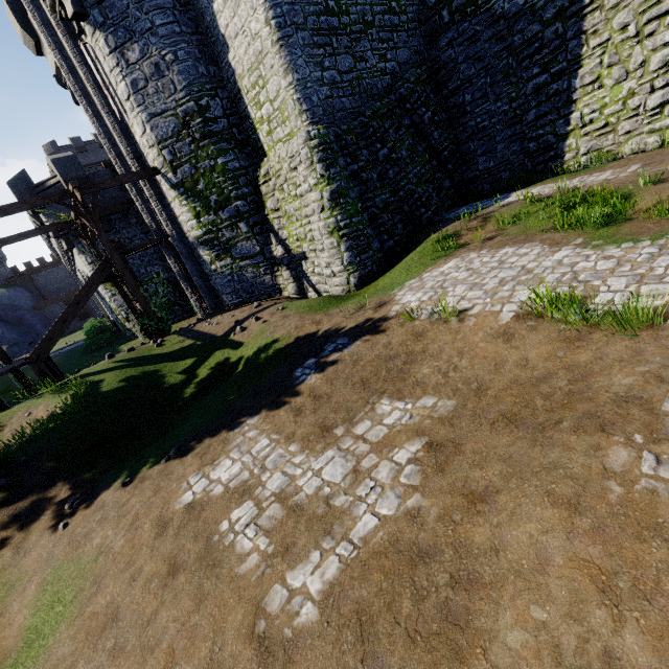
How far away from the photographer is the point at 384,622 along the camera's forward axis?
9.29 ft

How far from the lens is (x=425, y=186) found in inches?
553

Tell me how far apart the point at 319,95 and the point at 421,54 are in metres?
6.61

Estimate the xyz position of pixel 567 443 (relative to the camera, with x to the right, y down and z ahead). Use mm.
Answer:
(2246, 1055, 3230)

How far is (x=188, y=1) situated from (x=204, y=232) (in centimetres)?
864

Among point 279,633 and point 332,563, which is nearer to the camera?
point 279,633

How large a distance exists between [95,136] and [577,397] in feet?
208

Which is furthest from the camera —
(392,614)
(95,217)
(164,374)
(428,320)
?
(95,217)

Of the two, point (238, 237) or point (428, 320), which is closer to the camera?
point (428, 320)

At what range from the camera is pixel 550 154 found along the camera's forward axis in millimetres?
13055

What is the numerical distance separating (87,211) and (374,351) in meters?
13.7

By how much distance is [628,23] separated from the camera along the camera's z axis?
416 inches

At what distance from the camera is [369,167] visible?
12820 mm

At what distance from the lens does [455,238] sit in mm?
11094

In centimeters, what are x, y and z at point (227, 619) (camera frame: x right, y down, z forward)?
(-111, 295, 347)

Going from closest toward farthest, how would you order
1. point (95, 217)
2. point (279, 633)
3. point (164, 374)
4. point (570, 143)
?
1. point (279, 633)
2. point (164, 374)
3. point (570, 143)
4. point (95, 217)

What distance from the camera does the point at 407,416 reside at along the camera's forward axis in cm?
517

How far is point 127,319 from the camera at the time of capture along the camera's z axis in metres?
24.3

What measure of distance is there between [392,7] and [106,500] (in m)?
19.3

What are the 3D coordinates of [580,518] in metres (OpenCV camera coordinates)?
(1.94, 1.45, 2.64)

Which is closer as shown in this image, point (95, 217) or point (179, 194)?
point (95, 217)

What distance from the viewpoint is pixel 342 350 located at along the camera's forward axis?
305 inches

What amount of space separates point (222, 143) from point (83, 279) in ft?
97.1
